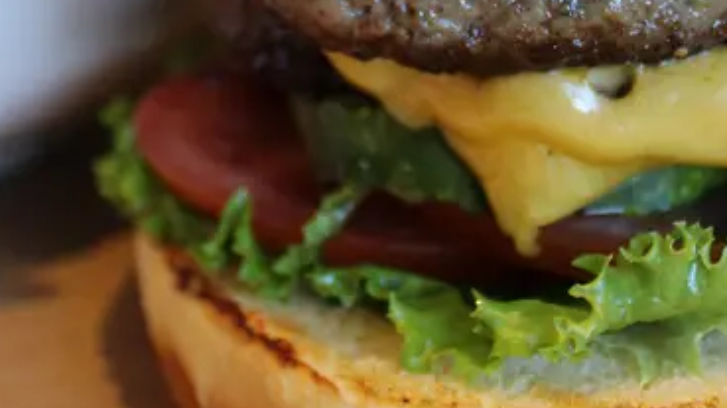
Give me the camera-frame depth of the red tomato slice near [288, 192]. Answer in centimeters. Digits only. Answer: 28.7
